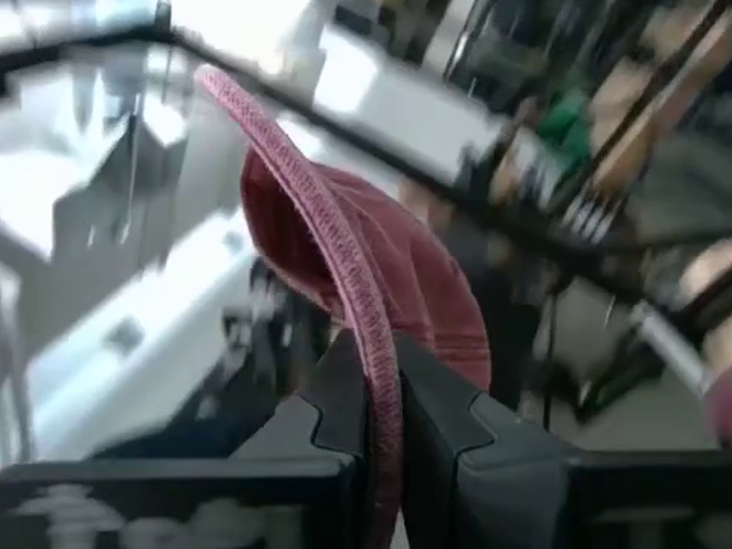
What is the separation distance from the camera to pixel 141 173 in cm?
247.4

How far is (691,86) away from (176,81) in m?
1.467

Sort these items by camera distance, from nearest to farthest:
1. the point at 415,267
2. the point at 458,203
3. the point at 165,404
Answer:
1. the point at 415,267
2. the point at 458,203
3. the point at 165,404

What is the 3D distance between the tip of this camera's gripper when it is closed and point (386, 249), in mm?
27

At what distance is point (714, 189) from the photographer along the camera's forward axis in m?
1.896

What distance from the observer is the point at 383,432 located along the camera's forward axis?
8.1cm

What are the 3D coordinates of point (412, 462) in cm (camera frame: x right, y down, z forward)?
(0.7, 3.0, 8.0)

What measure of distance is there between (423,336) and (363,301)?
44mm

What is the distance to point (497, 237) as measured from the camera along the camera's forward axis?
0.816 m

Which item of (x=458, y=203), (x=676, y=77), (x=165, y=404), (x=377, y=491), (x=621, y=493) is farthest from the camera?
(x=165, y=404)

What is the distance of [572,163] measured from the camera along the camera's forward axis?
1970mm

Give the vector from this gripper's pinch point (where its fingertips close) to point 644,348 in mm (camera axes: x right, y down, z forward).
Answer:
(480, 111, 785)

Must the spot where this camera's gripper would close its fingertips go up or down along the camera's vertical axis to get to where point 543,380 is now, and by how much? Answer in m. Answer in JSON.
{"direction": "down", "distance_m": 0.187}

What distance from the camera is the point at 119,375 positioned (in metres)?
3.673

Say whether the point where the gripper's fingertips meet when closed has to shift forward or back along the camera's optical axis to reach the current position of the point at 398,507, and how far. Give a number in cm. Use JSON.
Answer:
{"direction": "back", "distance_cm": 2.9}

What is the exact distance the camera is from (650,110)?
1579 millimetres

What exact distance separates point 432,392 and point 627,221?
2.070m

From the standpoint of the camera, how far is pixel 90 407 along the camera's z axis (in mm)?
3493

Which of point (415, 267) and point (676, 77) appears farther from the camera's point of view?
point (676, 77)

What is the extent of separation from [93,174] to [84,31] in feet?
5.394

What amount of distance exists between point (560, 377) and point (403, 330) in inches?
37.58

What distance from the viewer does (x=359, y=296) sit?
81 mm

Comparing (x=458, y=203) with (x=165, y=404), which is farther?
(x=165, y=404)

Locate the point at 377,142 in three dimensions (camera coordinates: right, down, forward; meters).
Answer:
(0.017, -0.217, 0.817)

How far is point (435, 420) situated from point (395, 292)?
5.3 centimetres

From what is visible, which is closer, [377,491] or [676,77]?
[377,491]

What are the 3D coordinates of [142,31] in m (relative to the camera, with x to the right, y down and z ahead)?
(-0.364, -0.396, 0.780)
